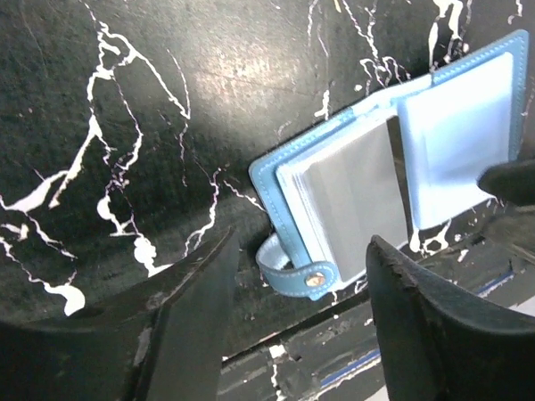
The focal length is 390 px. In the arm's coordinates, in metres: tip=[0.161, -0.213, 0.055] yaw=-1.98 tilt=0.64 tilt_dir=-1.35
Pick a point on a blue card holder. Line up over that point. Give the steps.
Blue card holder: pixel (300, 276)
Spot straight below the gripper: (261, 198)
Gap right in the picture ≈ 0.007 m
Gap up in the picture ≈ -0.033 m
Picture right, in the arm's axes = (cos(yaw), sin(yaw)) = (cos(-1.98), sin(-1.98)) = (-0.398, -0.917)
Picture up, in the arm's axes = (-sin(yaw), cos(yaw)) = (0.917, -0.398)
Move = gap right · picture right + gap up · picture up = 0.007 · (-0.398, -0.917) + (-0.033) · (0.917, -0.398) = (-0.033, 0.007) m
Target = tip + move = (0.161, -0.213) + (-0.033, 0.007) = (0.128, -0.206) m
Distance to move = √((-0.033)² + 0.007²) = 0.034 m
Lined up before the move (within 0.02 m)? 0.034 ≥ 0.02, so no
